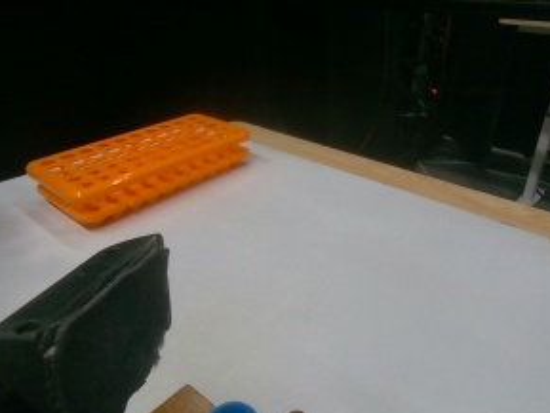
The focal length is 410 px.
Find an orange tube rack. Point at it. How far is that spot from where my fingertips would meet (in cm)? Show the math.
Where the fingertips would meet: pixel (357, 259), depth: about 11.2 cm
Orange tube rack: pixel (105, 177), depth: about 44.5 cm
Ahead = object depth - fingertip depth = 44.5 - 11.2 = 33.3 cm
Right of the fingertips: about -24.5 cm
Down from the fingertips: about -6.4 cm
Straight-line distance = sqrt(ahead^2 + right^2 + down^2) = sqrt(33.3^2 + (-24.5)^2 + (-6.4)^2) = 41.8 cm
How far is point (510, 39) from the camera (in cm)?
146.2
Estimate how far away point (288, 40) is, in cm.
159.0
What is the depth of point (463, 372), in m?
0.290
